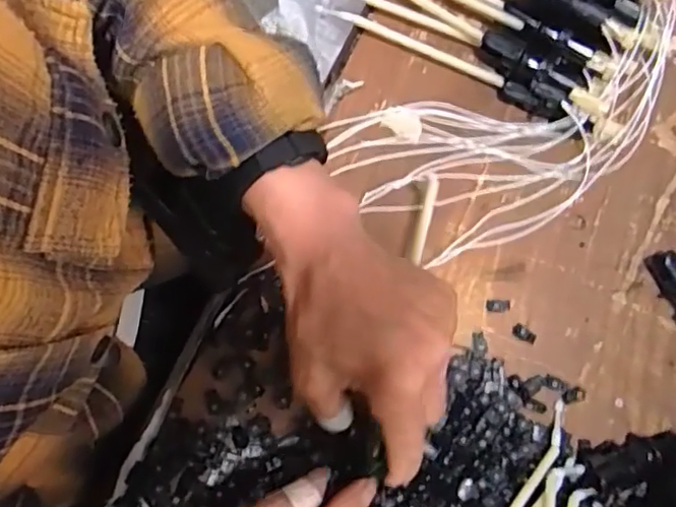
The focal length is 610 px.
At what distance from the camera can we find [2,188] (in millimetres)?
202

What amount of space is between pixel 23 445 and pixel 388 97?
0.304 meters

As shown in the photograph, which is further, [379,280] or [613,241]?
[613,241]

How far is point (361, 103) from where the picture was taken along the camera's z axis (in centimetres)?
42.3

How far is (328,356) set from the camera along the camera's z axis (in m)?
0.283

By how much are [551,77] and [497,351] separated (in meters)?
0.181

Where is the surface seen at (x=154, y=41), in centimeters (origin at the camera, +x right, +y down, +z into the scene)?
(-8.5, -9.8, 28.0)

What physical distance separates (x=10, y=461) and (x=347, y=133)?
0.900 feet

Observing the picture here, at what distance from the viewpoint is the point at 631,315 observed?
41.1 cm

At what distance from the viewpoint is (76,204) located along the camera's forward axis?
0.227 metres

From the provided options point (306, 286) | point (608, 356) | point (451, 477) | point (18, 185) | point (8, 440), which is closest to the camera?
point (18, 185)

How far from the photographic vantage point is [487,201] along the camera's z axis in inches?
16.52

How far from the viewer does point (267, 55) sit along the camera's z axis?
0.932ft

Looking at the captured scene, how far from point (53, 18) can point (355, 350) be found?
18.7 centimetres

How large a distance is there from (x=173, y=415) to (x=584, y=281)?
0.925 ft

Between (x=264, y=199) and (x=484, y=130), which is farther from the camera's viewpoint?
(x=484, y=130)

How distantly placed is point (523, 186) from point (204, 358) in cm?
24.2

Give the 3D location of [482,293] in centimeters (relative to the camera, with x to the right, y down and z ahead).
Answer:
(9.6, 2.6, 41.1)

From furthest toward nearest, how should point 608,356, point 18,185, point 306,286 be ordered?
point 608,356
point 306,286
point 18,185

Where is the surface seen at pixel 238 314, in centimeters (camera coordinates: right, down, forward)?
(-6.4, 3.9, 39.5)

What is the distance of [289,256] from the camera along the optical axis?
28.3 cm

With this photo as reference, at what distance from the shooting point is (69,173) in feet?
0.735

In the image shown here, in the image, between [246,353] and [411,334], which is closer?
[411,334]
